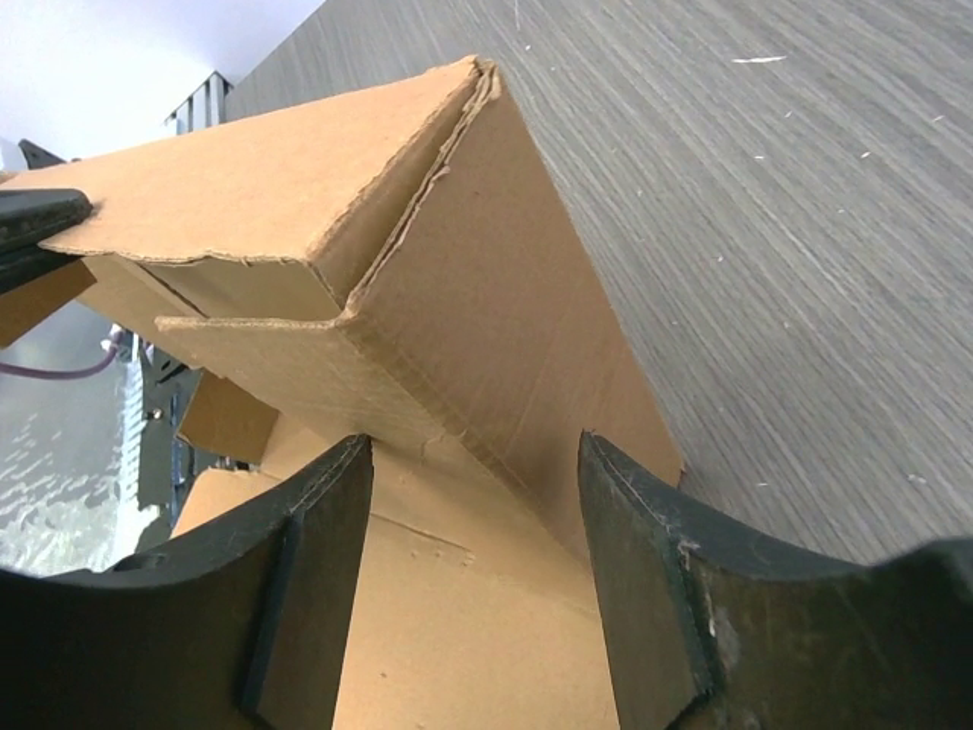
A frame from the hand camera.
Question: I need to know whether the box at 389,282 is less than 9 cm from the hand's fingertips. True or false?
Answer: True.

